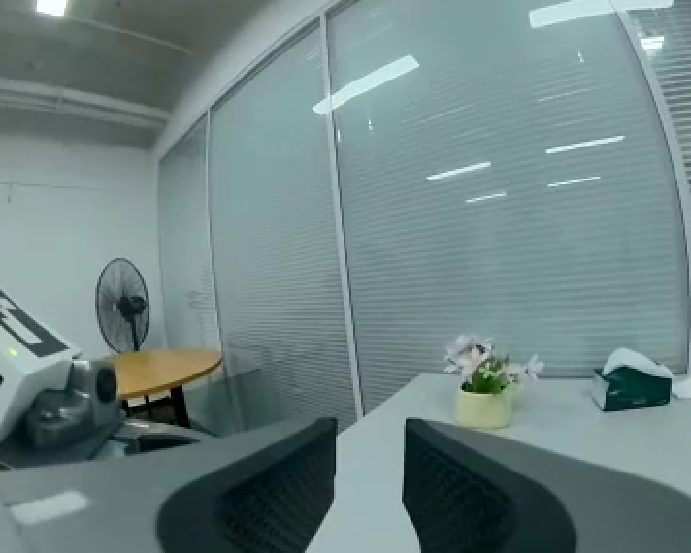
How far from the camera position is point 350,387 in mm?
1131

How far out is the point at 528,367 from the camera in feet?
1.664

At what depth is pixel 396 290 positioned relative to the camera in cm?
97.8

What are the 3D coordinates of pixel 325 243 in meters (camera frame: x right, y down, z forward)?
(-0.082, -0.132, 1.167)

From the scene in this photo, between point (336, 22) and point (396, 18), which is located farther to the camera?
point (336, 22)

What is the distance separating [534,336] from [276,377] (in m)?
1.190

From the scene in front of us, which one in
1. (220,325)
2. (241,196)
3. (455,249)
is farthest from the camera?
(220,325)

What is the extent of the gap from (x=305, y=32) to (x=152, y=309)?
2455 mm

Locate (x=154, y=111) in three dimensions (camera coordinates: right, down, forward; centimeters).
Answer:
(-175.4, -148.2, 223.7)

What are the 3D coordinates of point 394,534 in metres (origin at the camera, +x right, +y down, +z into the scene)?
(0.057, 0.333, 0.301)

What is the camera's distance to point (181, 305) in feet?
7.111

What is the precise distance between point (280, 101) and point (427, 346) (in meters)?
1.310

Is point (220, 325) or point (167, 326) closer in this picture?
point (220, 325)

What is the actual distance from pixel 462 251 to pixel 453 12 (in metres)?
0.845

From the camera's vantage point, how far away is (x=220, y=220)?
169.1 centimetres

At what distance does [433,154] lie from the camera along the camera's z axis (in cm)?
86.6

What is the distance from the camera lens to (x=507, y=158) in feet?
2.382

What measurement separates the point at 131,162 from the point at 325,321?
8.607ft

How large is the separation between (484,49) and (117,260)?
2760mm

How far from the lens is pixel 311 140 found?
47.02 inches

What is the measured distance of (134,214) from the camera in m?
2.386

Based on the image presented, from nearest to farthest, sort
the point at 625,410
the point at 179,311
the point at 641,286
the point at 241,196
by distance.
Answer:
the point at 625,410
the point at 641,286
the point at 241,196
the point at 179,311
